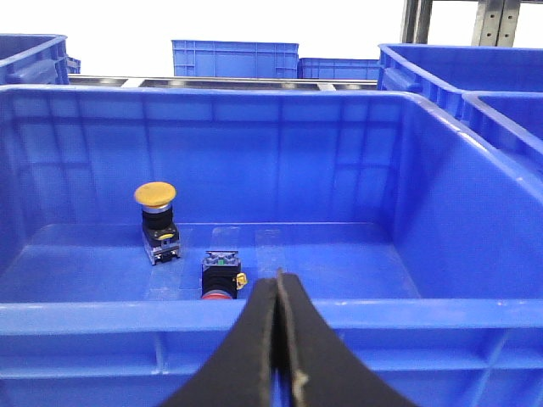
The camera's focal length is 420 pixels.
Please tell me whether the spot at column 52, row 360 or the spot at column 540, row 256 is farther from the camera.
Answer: spot at column 540, row 256
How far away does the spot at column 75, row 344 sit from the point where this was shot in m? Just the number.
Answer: 0.163
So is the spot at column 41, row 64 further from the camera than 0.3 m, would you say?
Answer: Yes
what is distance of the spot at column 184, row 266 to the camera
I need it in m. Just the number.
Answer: 0.437
